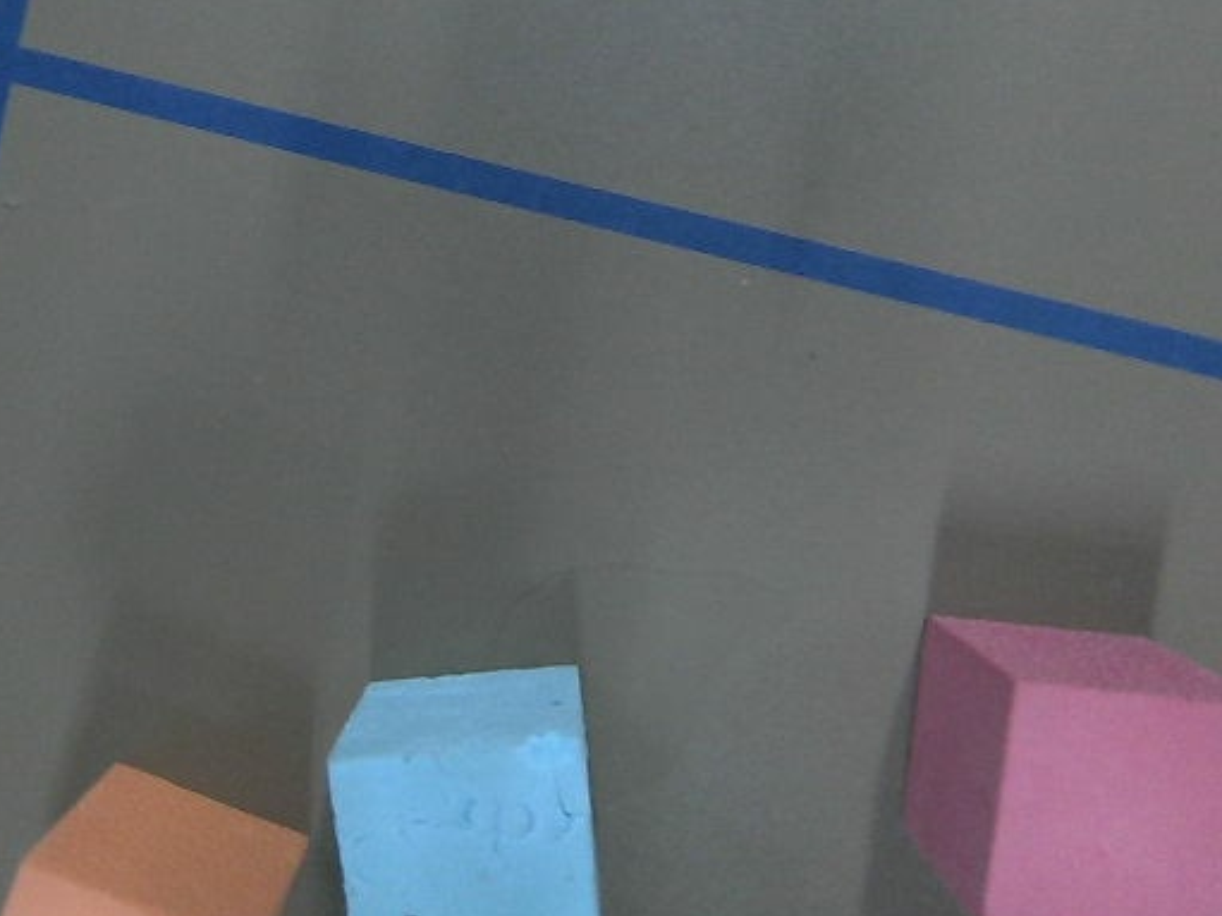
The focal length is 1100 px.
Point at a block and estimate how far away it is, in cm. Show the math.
Position in the image: (457, 773)
Endpoints: (340, 844), (590, 823)
Apparent span = sqrt((590 - 340)^2 + (844 - 823)^2) = 251 px
Actual span: about 5.8 cm
Depth = focal length * actual span / apparent span = 1100 * 5.8 / 251 = 25.4 cm
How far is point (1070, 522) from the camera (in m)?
0.301
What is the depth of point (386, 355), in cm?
30.8
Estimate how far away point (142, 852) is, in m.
0.282
